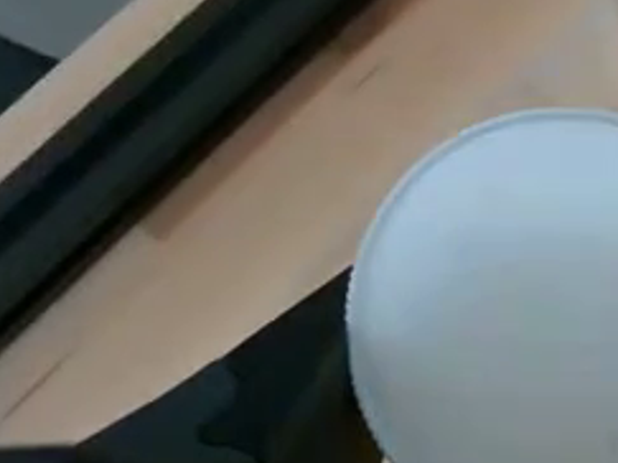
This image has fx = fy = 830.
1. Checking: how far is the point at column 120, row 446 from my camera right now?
6.7 cm.
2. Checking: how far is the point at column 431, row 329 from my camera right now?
8.0 cm.
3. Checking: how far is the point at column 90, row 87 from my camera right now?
18.5 cm.
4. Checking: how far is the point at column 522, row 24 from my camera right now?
18.4 cm.
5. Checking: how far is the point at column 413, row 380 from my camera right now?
8.0 cm.
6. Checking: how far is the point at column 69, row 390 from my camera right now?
18.6 cm.
